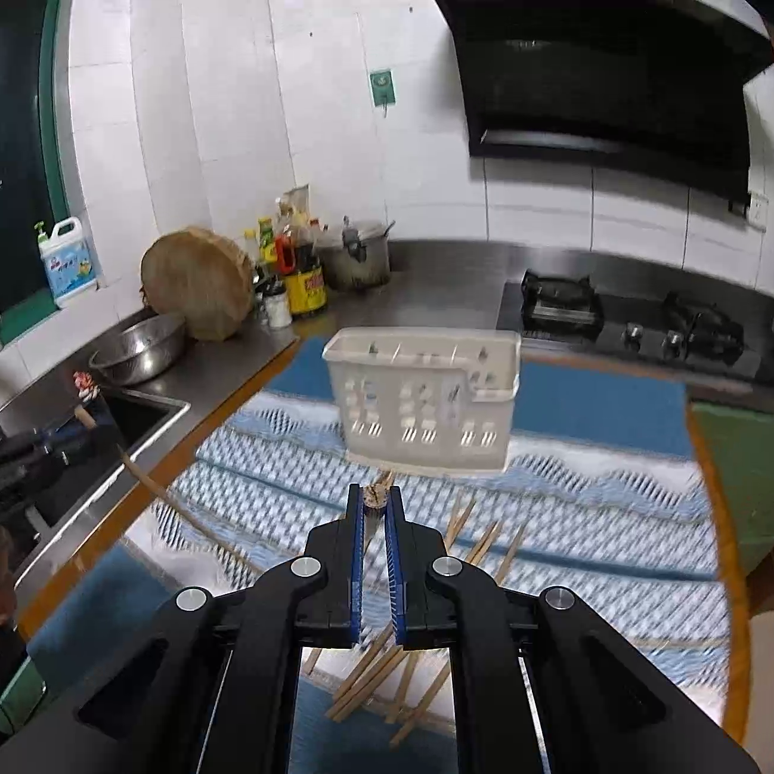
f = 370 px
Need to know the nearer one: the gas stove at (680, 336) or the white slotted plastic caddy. the white slotted plastic caddy
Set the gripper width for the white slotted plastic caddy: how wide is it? about 187 millimetres
